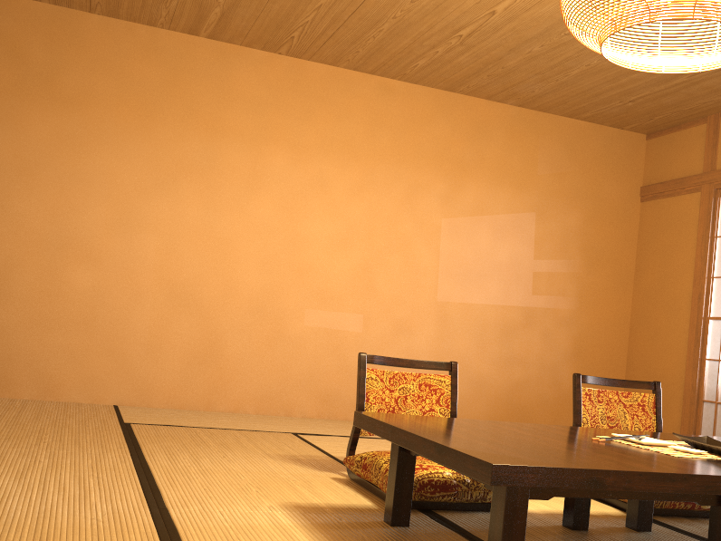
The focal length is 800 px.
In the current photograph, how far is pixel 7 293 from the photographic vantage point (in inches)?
197

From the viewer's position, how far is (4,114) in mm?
5044

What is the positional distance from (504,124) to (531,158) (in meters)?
0.34

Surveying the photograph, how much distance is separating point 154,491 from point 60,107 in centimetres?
320

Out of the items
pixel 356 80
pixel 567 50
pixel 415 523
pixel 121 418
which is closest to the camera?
pixel 415 523

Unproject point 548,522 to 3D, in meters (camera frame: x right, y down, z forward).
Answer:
(0.70, 0.94, 2.97)

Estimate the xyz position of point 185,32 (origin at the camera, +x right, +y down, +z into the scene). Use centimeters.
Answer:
(-117, -158, 541)

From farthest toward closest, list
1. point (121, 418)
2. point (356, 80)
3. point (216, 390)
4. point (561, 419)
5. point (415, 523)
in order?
point (561, 419) → point (356, 80) → point (216, 390) → point (121, 418) → point (415, 523)

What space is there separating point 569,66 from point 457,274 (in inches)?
65.8

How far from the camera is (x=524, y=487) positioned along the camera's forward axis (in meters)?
2.01

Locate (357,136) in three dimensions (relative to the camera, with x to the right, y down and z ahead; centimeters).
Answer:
(-2, -96, 582)

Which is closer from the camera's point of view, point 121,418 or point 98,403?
point 121,418

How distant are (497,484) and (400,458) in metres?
0.83

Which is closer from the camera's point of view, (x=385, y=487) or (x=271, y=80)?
(x=385, y=487)

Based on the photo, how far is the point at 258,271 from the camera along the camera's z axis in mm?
5534

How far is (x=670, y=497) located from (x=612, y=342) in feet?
14.6

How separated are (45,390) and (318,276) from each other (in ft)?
6.36

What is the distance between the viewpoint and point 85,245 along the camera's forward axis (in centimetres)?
517

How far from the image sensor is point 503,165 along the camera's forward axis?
6.20 metres

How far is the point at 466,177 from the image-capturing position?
609cm

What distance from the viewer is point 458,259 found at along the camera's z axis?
6044 millimetres

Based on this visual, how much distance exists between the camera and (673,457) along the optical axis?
2.40 metres
